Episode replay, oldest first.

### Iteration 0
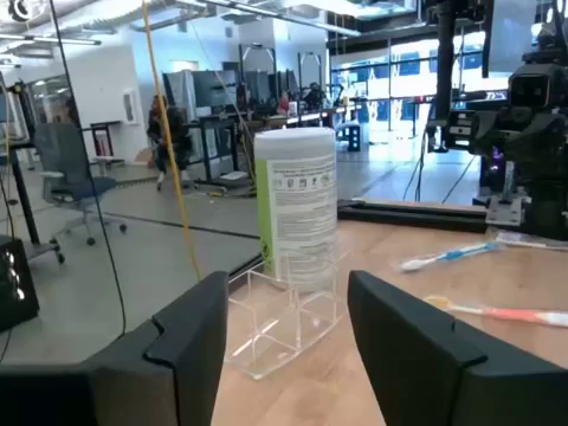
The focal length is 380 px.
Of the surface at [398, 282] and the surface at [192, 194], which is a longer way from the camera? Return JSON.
{"estimate": "surface at [192, 194]"}
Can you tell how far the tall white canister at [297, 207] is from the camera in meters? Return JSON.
{"estimate_m": 0.49}

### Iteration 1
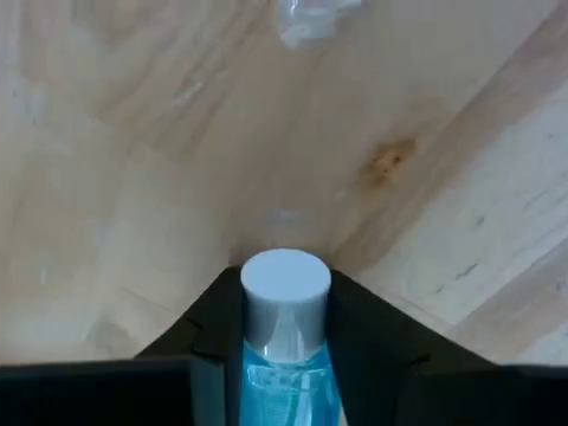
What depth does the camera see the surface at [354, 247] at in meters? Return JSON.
{"estimate_m": 0.10}

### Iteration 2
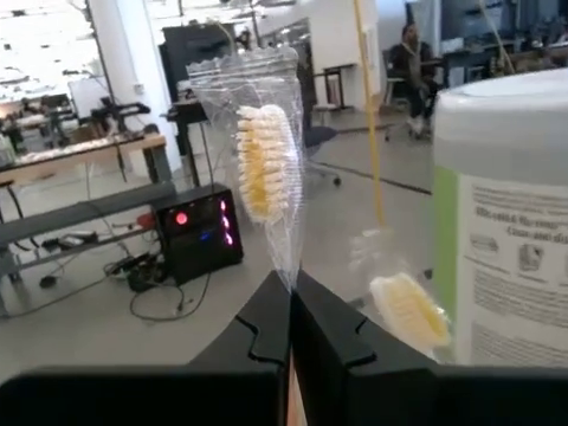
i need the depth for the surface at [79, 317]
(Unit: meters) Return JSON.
{"estimate_m": 2.03}
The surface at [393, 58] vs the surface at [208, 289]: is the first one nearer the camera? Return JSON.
{"estimate": false}
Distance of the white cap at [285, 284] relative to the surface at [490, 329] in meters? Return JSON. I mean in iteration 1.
{"estimate_m": 0.07}

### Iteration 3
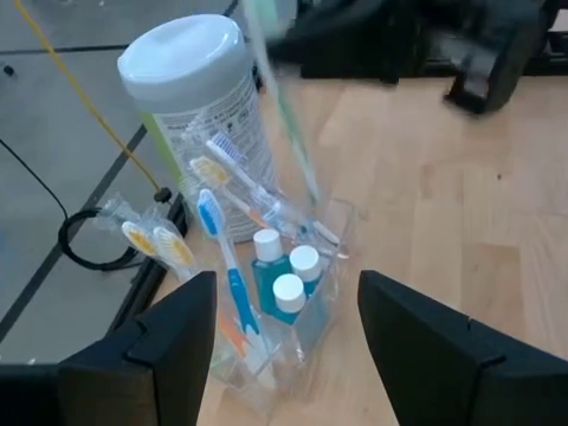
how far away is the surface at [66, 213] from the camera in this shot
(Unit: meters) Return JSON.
{"estimate_m": 1.75}

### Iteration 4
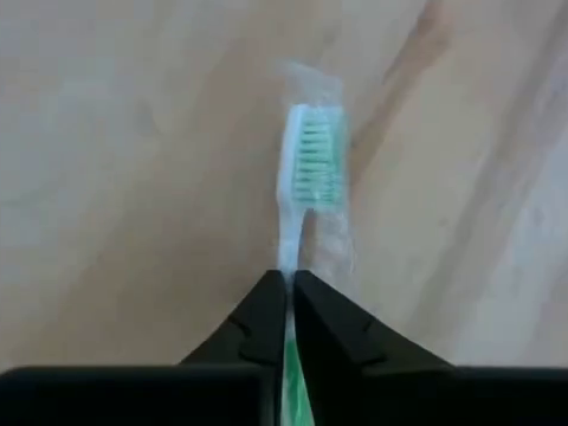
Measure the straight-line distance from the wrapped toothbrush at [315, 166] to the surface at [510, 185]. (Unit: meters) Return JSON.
{"estimate_m": 0.08}

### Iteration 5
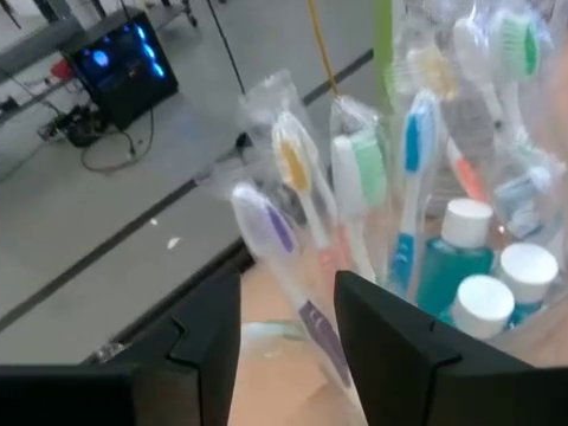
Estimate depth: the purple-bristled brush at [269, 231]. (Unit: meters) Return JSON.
{"estimate_m": 0.12}
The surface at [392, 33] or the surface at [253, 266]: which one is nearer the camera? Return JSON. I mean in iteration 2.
{"estimate": "surface at [253, 266]"}
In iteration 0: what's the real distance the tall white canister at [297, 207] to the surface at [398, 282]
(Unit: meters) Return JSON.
{"estimate_m": 0.18}
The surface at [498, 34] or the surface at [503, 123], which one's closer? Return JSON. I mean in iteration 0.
{"estimate": "surface at [503, 123]"}
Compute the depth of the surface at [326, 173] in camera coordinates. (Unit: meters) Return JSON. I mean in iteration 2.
{"estimate_m": 3.81}
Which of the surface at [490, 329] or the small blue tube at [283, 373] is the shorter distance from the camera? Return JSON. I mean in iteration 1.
{"estimate": "small blue tube at [283, 373]"}
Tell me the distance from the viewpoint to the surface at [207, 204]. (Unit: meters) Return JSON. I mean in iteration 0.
{"estimate_m": 4.34}
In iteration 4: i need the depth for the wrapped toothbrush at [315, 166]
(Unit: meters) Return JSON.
{"estimate_m": 0.12}
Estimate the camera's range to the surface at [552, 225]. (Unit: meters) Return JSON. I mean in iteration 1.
{"estimate_m": 0.10}
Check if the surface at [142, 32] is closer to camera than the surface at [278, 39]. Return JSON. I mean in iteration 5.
{"estimate": true}
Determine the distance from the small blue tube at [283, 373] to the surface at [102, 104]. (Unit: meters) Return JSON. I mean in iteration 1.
{"estimate_m": 0.08}
